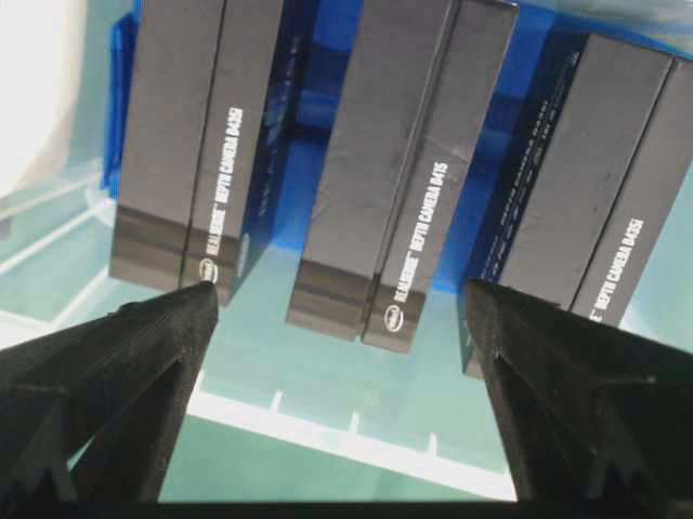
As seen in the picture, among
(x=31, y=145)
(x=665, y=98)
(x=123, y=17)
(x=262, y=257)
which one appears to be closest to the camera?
(x=665, y=98)

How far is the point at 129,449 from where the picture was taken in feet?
0.41

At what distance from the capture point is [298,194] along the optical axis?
0.37m

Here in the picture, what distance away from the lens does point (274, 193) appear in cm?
34.9

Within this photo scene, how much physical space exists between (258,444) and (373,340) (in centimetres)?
19.7

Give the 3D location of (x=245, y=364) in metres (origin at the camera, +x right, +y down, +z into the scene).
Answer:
(-0.040, 0.039, 0.286)

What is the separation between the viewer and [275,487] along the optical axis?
469mm

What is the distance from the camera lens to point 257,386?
0.28 m

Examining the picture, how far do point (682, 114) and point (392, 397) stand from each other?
0.505 ft

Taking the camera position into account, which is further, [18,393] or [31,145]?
[31,145]

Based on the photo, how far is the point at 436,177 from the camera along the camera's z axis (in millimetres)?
269

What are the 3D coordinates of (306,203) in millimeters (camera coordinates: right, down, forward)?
(-19, -34, 372)

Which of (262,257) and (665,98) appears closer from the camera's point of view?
(665,98)

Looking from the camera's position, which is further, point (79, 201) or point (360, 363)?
point (79, 201)

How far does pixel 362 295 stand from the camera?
28.8 centimetres

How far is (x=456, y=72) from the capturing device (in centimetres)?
25.5

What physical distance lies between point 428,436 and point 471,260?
11.8 centimetres

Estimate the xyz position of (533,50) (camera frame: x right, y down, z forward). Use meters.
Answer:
(0.091, -0.104, 0.335)

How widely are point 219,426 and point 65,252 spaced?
0.588ft

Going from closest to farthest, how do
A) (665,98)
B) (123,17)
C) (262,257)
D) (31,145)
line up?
(665,98) → (31,145) → (123,17) → (262,257)

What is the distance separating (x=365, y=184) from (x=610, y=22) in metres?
0.14

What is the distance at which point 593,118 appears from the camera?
0.26m

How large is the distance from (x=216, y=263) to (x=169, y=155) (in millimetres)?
47
